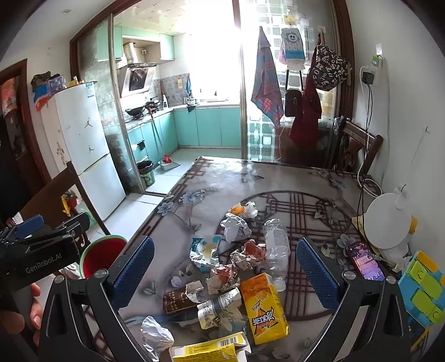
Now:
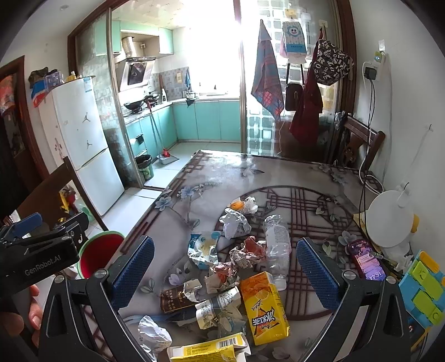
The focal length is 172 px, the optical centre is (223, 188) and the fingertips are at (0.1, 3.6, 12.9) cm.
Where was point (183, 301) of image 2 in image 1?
[185, 301]
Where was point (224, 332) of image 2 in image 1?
[225, 332]
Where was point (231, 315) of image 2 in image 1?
[232, 316]
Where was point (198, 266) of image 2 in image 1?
[200, 268]
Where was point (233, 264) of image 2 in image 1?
[234, 266]
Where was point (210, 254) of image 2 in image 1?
[212, 257]
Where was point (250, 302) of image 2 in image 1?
[250, 303]
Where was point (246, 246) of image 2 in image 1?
[247, 248]
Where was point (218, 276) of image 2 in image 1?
[219, 277]
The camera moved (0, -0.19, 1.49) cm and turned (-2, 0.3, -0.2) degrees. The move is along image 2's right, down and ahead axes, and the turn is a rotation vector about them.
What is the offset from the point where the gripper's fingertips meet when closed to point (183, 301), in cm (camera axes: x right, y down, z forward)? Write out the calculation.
Match in image 1: (185, 301)
Lens distortion: too large to triangulate
Depth ≈ 26.2 cm
Right of the camera ≈ -7.4 cm
Down from the camera ≈ 20.9 cm
From the fingertips = (right, down, depth) - fingertips = (-7.4, 20.9, 26.2) - (0.1, 3.6, 12.9) = (-7.5, 17.3, 13.3) cm
Would closing now pinch that exact spot? no
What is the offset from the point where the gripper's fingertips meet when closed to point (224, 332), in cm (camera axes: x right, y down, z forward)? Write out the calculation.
Match in image 1: (225, 332)
Lens distortion: too large to triangulate
Depth ≈ 21.4 cm
Right of the camera ≈ 0.1 cm
Down from the camera ≈ 24.3 cm
From the fingertips = (right, down, depth) - fingertips = (0.1, 24.3, 21.4) - (0.1, 3.6, 12.9) = (0.0, 20.7, 8.5) cm
Would closing now pinch that exact spot? no
